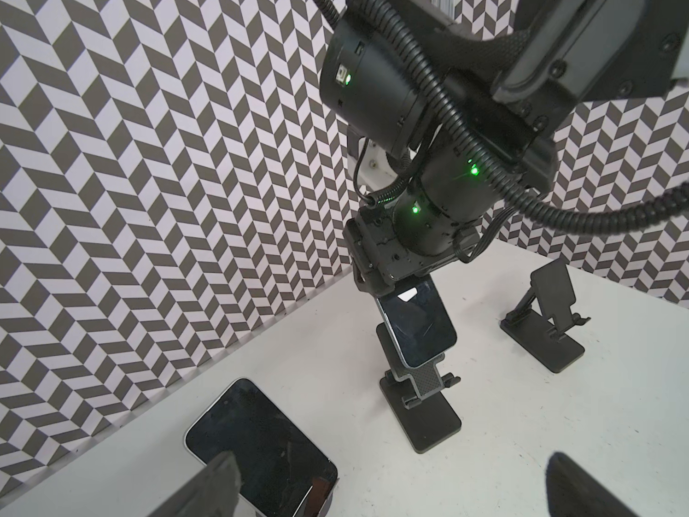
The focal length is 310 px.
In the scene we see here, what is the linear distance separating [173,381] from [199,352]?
5.5 cm

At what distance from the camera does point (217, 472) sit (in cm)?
8.4

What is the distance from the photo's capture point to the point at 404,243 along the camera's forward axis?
0.255 m

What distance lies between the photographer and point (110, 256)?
42.3 cm

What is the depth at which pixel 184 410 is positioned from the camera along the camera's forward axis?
18.17 inches

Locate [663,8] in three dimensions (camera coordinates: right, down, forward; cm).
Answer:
(12.1, -8.9, 11.1)

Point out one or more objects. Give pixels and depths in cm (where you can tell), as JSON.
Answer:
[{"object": "dark phone", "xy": [417, 326]}, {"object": "black phone stand", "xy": [422, 411], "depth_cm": 38.5}]

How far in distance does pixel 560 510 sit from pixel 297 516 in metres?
0.291

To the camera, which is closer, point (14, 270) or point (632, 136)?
point (14, 270)

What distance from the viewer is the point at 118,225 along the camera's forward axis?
16.40 inches

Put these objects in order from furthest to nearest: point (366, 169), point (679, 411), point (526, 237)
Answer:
point (526, 237), point (679, 411), point (366, 169)

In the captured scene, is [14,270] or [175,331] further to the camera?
[175,331]

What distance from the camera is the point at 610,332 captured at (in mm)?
438

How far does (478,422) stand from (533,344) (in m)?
0.158

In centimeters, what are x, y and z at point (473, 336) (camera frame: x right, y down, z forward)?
(21.1, 11.9, 47.4)

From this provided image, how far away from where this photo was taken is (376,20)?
6.86 inches

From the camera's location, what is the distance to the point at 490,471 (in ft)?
1.059

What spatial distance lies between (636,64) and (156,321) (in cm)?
55.8
